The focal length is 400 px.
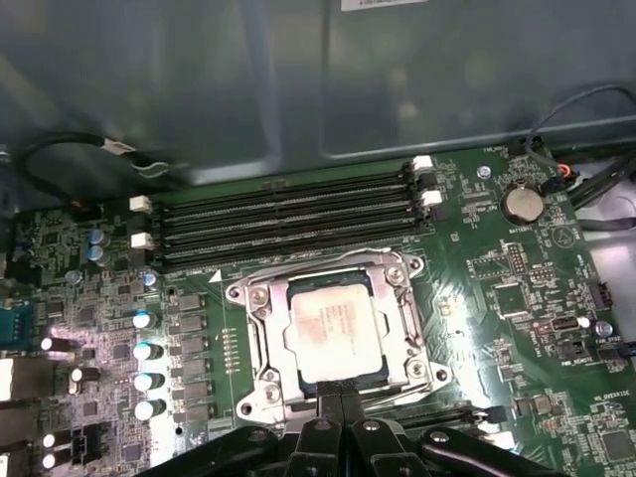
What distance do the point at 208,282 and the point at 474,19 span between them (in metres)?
0.163

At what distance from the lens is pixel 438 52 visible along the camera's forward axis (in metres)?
0.153

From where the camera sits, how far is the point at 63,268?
0.670 feet

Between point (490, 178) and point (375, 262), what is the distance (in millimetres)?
86

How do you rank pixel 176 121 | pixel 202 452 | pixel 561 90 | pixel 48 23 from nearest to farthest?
pixel 202 452 → pixel 48 23 → pixel 176 121 → pixel 561 90

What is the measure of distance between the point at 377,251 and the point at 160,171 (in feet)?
0.390

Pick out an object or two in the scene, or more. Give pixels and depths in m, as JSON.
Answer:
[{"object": "cpu cover", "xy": [402, 288], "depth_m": 0.199}]

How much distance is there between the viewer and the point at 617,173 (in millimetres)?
231

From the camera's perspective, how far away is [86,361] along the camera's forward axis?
190 millimetres

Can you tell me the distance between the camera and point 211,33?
0.131 metres

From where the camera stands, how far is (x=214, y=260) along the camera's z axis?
20.5 cm

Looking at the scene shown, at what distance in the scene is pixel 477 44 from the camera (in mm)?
152

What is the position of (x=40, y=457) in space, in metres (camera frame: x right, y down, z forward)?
(-0.125, 0.097, 0.176)

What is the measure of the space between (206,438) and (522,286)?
0.569 ft

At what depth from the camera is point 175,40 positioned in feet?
0.430

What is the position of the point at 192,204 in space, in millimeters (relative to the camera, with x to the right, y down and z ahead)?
(-67, -21, 212)

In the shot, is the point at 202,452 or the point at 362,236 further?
the point at 362,236

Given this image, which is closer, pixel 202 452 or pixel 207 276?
pixel 202 452
